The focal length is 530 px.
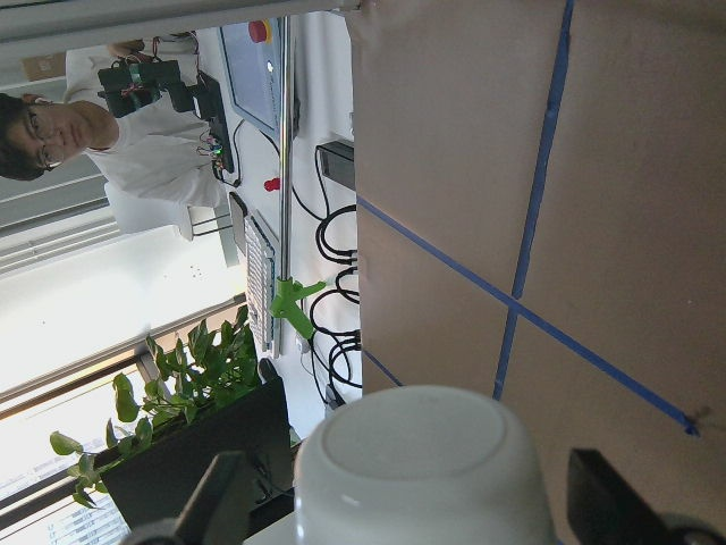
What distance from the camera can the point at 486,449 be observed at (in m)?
0.119

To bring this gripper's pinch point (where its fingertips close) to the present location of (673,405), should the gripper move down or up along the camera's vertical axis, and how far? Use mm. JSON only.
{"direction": "down", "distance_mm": 34}

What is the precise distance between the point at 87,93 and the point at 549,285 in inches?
51.70

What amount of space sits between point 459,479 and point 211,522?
5.4cm

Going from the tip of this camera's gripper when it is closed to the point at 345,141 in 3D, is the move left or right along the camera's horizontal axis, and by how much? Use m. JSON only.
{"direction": "left", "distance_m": 0.039}

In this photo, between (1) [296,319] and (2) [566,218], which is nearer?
(2) [566,218]

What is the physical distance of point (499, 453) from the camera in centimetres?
11.9

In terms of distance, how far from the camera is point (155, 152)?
55.07 inches

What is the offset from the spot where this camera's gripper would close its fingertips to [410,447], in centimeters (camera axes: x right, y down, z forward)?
(-0.2, -1.7, -3.9)

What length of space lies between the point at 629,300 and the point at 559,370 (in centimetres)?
10.3

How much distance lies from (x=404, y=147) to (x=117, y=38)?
25.5cm

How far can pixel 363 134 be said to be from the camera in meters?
0.552

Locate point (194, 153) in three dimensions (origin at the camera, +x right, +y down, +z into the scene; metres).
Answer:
(-0.470, -0.327, 1.452)

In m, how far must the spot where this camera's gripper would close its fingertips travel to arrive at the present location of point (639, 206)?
0.251

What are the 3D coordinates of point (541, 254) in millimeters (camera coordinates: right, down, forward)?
(137, -14, 409)

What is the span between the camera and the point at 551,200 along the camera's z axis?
381mm

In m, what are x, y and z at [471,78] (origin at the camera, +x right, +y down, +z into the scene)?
(0.081, -0.148, 0.404)

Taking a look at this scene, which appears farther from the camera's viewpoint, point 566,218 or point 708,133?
point 566,218

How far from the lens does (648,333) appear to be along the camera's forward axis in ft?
1.167

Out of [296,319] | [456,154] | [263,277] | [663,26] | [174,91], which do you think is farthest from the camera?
[263,277]

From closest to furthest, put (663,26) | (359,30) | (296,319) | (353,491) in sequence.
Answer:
(353,491) → (663,26) → (359,30) → (296,319)

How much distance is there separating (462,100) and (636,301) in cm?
19.9

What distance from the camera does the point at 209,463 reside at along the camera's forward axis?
3.028ft

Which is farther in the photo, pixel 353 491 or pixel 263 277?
pixel 263 277

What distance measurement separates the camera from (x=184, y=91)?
106.3cm

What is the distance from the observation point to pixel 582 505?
0.443 feet

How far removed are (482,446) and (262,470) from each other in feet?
3.302
